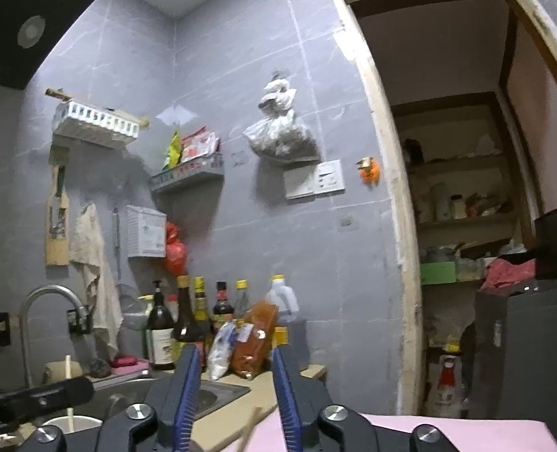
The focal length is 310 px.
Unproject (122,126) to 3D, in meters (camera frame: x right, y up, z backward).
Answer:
(-0.438, 0.306, -0.799)

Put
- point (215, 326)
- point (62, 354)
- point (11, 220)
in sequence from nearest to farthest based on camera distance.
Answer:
point (11, 220), point (62, 354), point (215, 326)

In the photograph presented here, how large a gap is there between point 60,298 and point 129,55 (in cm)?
93.8

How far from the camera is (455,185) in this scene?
1.828 metres

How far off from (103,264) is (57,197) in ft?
0.757

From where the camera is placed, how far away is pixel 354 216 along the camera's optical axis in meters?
0.798

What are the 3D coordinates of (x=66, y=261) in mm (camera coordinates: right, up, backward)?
(-554, -78, -680)

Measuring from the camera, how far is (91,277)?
2.314 ft

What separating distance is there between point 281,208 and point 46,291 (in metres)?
0.641

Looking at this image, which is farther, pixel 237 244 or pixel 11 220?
pixel 237 244

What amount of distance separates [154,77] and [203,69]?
20.1 cm

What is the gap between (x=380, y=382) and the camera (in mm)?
702

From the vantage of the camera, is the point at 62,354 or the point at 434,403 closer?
the point at 62,354

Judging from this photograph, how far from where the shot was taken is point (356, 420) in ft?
0.236

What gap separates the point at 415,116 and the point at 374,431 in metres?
2.309

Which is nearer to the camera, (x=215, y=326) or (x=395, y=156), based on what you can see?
(x=395, y=156)

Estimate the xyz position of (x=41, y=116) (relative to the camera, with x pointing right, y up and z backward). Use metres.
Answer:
(-0.651, 0.350, -0.666)

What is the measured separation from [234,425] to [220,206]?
0.696 meters

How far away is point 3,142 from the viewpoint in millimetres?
558

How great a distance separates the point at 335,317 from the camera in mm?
783

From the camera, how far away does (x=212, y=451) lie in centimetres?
34.6

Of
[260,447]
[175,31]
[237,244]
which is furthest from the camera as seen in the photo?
[175,31]

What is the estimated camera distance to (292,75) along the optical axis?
0.930 meters
